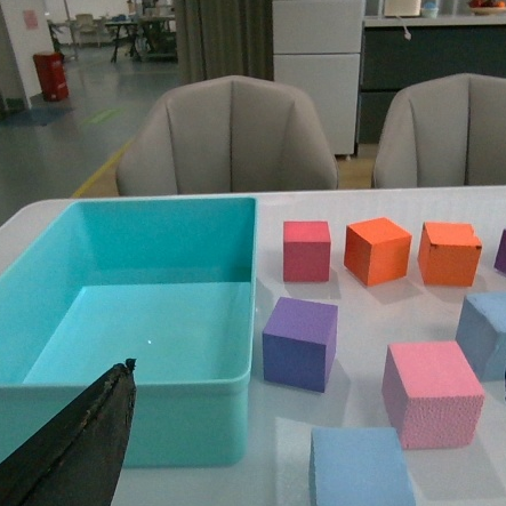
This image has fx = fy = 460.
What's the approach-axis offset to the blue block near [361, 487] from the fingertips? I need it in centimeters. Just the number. 9.5
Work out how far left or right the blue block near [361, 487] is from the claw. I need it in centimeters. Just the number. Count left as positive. -5.1
